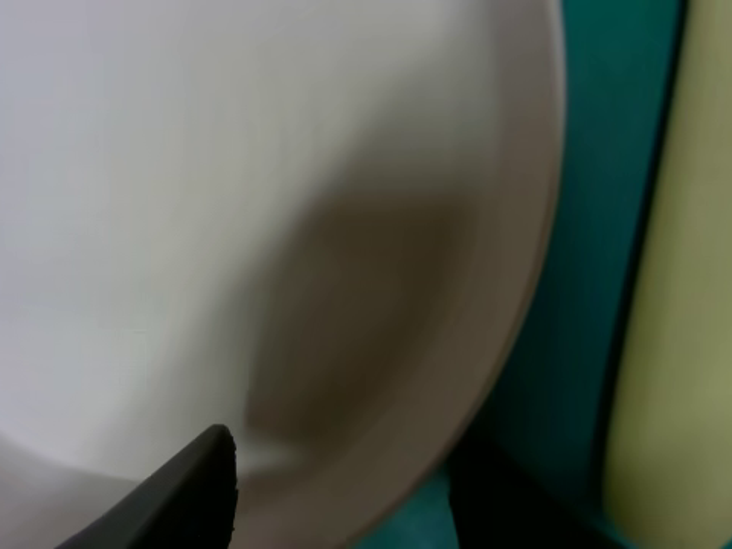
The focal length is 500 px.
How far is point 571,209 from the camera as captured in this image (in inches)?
3.71

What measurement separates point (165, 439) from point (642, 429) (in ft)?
0.35

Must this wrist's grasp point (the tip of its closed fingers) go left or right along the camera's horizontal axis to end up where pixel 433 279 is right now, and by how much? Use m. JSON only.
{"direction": "right", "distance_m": 0.019}

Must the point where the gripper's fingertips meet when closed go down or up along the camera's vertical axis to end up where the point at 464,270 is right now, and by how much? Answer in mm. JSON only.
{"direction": "up", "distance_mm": 35}

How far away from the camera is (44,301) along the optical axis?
12.8cm

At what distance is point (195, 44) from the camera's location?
0.366ft

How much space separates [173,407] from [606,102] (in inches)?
4.61

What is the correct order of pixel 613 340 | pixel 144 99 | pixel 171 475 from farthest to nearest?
pixel 144 99, pixel 613 340, pixel 171 475

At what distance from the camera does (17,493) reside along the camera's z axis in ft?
0.41

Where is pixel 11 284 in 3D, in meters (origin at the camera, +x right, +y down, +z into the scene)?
(-0.096, 0.003, 0.129)

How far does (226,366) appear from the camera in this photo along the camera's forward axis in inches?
4.68

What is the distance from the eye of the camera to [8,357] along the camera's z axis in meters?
0.13

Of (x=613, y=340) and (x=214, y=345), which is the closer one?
(x=613, y=340)

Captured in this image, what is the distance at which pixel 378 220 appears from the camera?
4.24 inches

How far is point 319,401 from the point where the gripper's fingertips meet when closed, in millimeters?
20

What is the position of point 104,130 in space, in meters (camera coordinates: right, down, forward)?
(-0.065, -0.036, 0.119)

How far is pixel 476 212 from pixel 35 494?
0.13m

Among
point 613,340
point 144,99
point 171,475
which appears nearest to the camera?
point 171,475

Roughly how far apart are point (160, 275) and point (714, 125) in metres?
0.12

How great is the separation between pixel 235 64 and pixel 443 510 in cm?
10.7

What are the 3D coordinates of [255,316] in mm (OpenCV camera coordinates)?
(-26, 10, 116)

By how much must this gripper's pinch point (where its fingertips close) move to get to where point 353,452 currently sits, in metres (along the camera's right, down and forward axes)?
(0.002, 0.004, 0.013)

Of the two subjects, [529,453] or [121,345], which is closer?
[529,453]

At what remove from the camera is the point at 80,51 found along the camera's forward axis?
0.12m

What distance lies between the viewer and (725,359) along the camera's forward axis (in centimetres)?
8.6

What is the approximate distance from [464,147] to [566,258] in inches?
1.15

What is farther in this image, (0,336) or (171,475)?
(0,336)
